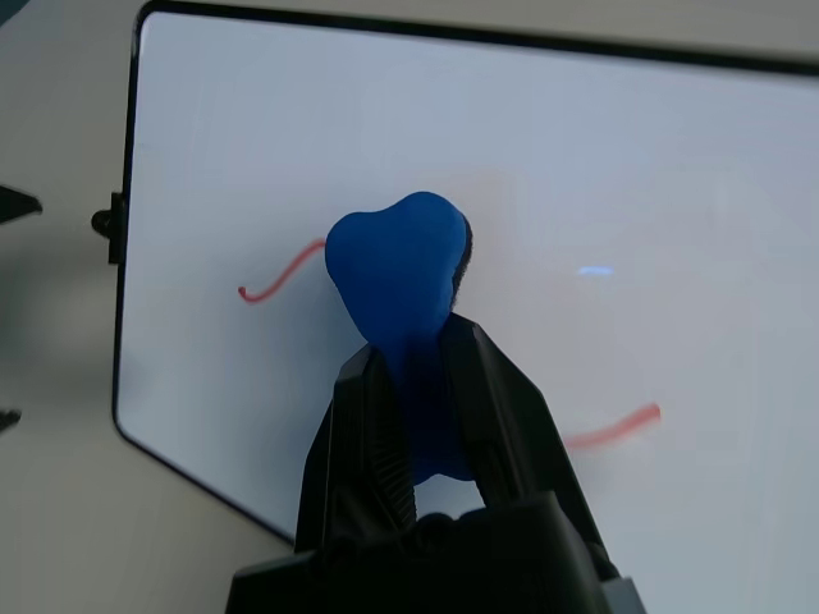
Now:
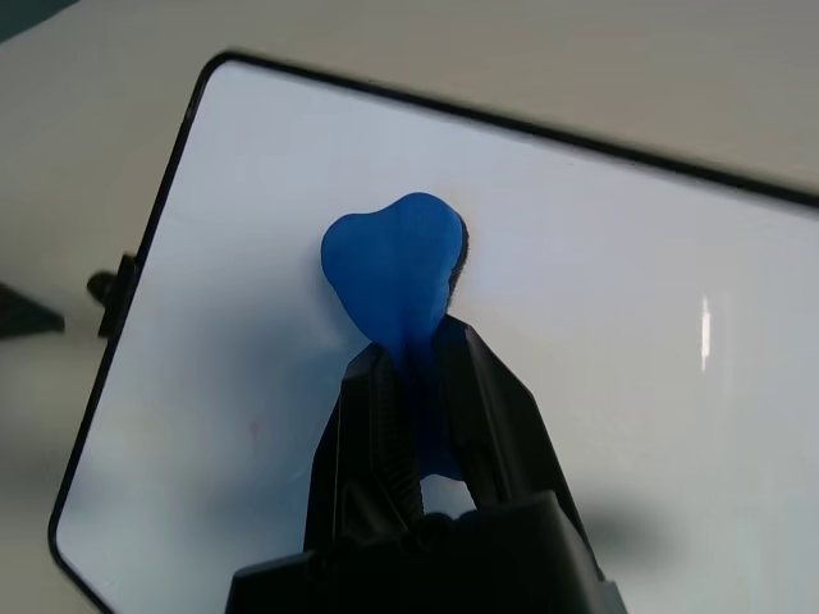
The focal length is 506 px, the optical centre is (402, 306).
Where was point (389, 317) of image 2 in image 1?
moved
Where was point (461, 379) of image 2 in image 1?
on the gripper
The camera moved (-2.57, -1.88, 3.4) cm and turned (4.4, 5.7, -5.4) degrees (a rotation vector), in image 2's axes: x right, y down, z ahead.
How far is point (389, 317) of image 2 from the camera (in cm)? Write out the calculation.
Match in image 1: it moved, so can't triangulate
Depth ≈ 12.9 cm
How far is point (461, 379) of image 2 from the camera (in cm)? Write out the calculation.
Match in image 1: it moves with the camera, so can't triangulate
Depth ≈ 9.5 cm
